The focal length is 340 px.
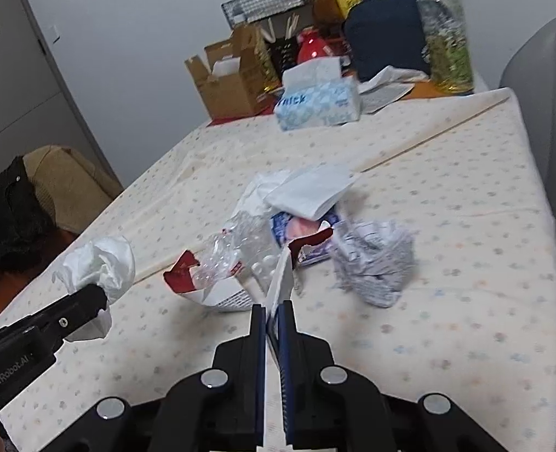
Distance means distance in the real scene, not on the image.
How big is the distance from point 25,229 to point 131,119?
1.04 metres

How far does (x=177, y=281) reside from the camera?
0.29m

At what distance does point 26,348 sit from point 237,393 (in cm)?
9.4

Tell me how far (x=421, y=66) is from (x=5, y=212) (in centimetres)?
98.9

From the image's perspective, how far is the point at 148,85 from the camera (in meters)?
1.32

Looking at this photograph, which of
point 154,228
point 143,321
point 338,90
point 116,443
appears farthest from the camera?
point 338,90

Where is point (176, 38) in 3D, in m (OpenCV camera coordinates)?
(-0.389, -0.729, 1.121)

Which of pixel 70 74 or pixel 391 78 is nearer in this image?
pixel 391 78

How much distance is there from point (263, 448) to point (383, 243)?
16.6 cm

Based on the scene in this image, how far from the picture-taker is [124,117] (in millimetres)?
1520

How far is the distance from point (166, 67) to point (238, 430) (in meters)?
1.43

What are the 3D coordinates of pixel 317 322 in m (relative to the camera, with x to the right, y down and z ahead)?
(0.032, 0.077, 0.262)

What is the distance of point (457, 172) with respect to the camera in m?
0.35

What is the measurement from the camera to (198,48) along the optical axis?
1.12 metres

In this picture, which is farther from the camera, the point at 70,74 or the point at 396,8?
the point at 70,74

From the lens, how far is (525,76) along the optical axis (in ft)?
1.54

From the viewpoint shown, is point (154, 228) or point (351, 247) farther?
point (154, 228)

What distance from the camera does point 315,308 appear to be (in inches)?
10.78

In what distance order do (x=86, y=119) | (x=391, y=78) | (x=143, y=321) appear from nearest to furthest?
(x=143, y=321), (x=391, y=78), (x=86, y=119)

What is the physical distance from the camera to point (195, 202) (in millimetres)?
480

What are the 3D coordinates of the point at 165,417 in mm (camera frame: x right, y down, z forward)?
(-25, 43, 64)

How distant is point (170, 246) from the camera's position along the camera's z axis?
1.330 ft

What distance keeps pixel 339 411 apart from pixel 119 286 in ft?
0.51
